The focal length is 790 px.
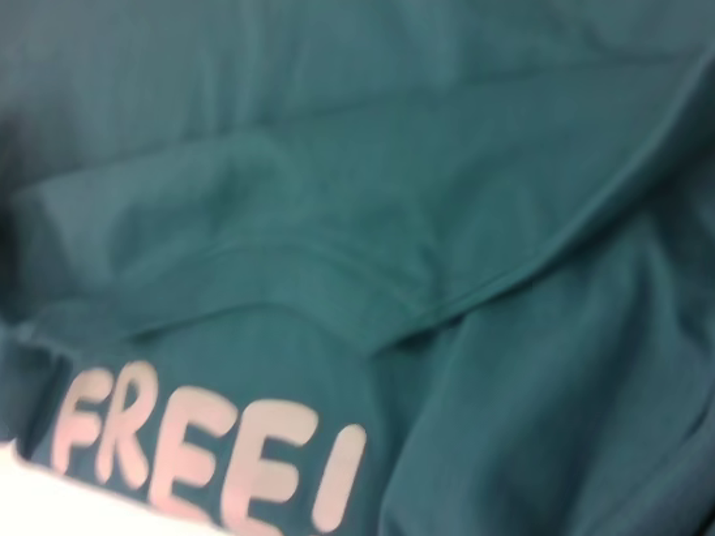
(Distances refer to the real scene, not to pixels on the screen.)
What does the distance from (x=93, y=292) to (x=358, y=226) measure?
0.14m

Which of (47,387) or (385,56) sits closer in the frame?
(385,56)

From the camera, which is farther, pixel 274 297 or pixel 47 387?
pixel 47 387

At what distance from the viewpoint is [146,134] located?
1.197 ft

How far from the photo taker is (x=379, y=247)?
281 mm

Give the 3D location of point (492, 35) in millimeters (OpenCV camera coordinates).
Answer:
(45, -78, 267)

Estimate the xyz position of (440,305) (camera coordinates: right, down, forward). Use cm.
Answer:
(2.7, 1.3, 26.0)

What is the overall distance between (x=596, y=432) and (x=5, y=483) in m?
0.29

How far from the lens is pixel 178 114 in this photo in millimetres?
353

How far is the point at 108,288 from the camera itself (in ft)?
1.18

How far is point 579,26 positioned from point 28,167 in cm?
29.2

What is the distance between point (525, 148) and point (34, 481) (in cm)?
27.5

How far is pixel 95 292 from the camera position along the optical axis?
0.36m

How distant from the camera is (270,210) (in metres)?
0.31

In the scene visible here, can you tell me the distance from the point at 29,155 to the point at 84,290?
0.311ft

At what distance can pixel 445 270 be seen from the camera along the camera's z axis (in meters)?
0.26

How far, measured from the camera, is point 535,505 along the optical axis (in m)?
0.23

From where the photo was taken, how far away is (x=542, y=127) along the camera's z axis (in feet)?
0.82

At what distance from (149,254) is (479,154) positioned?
0.528 ft

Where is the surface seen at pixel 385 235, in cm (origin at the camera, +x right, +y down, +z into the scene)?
(1.0, -1.2, 28.0)
